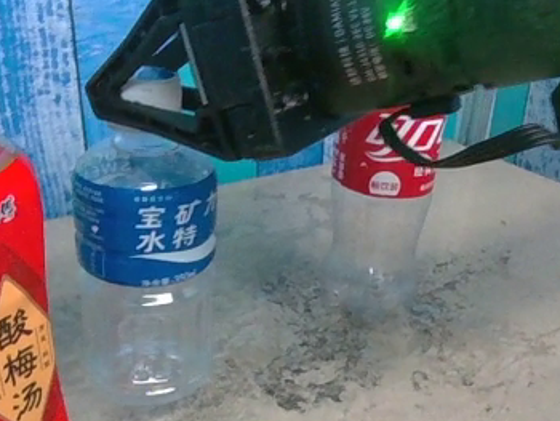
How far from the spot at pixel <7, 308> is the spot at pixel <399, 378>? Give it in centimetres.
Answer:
24.7 centimetres
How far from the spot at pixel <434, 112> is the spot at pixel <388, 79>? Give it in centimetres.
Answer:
2.6 centimetres
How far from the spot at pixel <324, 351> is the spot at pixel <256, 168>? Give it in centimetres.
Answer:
34.5 centimetres
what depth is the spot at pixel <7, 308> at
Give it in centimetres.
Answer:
23.8 centimetres
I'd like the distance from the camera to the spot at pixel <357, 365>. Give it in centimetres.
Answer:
40.5 centimetres
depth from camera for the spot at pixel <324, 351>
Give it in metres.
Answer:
0.419 metres
